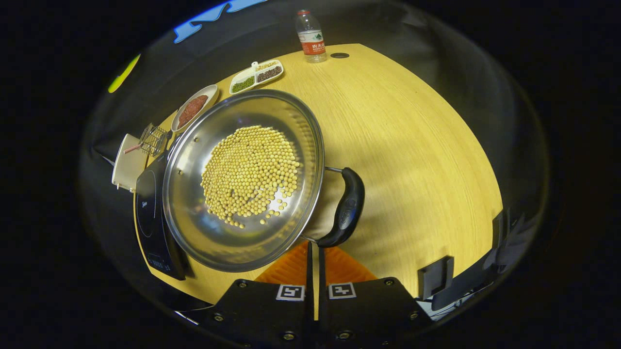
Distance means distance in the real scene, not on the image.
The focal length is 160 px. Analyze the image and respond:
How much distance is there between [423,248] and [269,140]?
28.2cm

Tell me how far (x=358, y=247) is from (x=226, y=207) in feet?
0.64

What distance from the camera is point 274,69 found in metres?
0.33

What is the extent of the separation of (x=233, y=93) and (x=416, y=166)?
1.443 feet

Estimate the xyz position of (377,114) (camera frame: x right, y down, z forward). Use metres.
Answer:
(0.112, -0.122, 0.225)

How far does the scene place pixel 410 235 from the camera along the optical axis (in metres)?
0.16

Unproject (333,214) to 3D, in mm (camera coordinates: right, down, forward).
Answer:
(27, 51, 184)

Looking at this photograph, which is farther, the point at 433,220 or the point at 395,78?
the point at 395,78

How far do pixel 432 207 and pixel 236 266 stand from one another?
0.26m

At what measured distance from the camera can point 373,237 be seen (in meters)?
0.17

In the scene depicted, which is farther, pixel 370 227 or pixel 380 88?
pixel 380 88

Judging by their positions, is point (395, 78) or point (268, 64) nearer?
point (395, 78)

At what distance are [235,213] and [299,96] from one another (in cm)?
27.2

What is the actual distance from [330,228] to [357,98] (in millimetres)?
253

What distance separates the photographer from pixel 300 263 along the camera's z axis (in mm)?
102

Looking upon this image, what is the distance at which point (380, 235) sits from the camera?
0.17 meters

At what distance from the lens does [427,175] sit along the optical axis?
0.18 metres

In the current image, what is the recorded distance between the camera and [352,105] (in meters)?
0.24

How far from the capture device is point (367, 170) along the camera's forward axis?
19.9 cm

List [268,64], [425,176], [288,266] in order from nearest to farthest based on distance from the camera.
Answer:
[288,266] → [425,176] → [268,64]

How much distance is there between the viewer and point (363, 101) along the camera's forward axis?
0.24 meters

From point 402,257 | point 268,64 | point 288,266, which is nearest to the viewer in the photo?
point 288,266

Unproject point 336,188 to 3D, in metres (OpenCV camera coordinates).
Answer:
(0.032, 0.015, 0.195)
